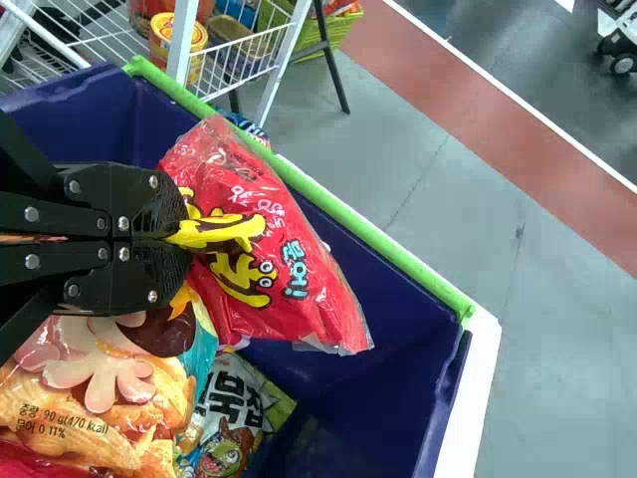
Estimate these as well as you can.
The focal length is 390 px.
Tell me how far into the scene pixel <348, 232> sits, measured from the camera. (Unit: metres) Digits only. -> 0.346
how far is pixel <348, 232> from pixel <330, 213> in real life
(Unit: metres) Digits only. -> 0.023
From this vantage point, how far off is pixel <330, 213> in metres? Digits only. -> 0.345
